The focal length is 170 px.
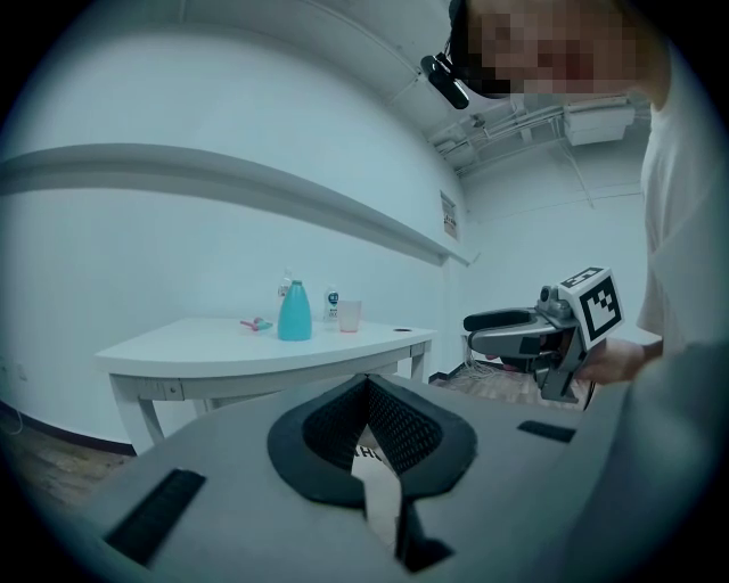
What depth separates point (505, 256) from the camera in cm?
191.9

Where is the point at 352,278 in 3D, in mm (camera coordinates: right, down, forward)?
(-81, -91, 1146)

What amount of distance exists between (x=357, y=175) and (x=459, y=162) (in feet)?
7.623

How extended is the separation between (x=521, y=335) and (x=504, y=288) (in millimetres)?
2438

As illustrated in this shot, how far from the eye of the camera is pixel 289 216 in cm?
88.6

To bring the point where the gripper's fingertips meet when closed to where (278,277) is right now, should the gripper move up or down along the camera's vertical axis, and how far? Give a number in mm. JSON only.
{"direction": "up", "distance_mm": 131}

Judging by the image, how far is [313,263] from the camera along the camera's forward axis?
3.198ft

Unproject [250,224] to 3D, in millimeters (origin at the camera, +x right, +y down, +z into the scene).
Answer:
(-585, -344, 750)

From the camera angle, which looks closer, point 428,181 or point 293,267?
point 293,267

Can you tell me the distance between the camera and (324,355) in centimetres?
29.7

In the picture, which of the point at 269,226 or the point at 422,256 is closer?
the point at 269,226

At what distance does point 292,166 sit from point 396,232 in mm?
967

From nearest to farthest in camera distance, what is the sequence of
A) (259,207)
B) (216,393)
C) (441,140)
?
(216,393), (259,207), (441,140)

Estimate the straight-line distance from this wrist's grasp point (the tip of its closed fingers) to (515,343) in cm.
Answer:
15.9

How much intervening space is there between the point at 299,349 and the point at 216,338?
0.194 metres

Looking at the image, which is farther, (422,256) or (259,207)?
(422,256)

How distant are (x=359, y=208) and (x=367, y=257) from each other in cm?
34.9

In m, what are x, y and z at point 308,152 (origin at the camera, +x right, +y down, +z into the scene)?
(-0.320, -0.796, 0.788)

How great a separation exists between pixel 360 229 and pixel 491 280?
1.985m

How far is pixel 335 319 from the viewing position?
0.769 metres

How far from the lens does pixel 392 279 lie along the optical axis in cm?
139.2

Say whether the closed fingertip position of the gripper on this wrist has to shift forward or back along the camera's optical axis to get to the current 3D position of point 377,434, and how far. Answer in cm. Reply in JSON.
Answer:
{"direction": "back", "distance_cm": 2.3}

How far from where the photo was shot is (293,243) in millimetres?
900

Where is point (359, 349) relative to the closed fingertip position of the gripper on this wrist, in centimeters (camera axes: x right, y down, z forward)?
(-1.9, 6.6, 23.7)

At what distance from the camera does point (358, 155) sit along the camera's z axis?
1025mm

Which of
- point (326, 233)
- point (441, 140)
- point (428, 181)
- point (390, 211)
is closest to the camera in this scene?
point (326, 233)

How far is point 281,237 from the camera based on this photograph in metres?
0.857
